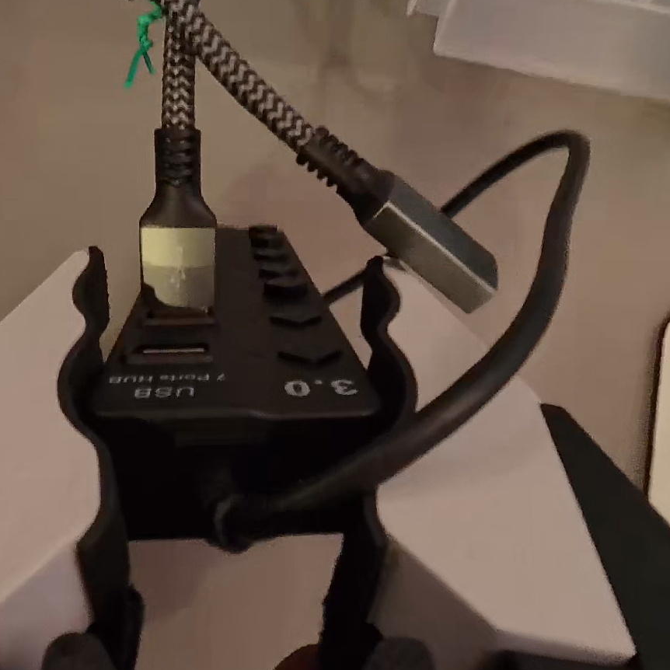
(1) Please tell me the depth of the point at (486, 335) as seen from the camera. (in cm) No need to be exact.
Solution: Around 27 cm.
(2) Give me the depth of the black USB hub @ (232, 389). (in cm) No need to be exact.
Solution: 9 cm.
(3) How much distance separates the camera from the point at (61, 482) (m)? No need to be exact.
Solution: 0.07 m from the camera.
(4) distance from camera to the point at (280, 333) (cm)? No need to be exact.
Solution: Around 11 cm.
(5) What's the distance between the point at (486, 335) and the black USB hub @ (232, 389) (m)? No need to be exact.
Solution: The distance is about 0.19 m.
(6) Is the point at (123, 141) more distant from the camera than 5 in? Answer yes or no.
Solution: Yes
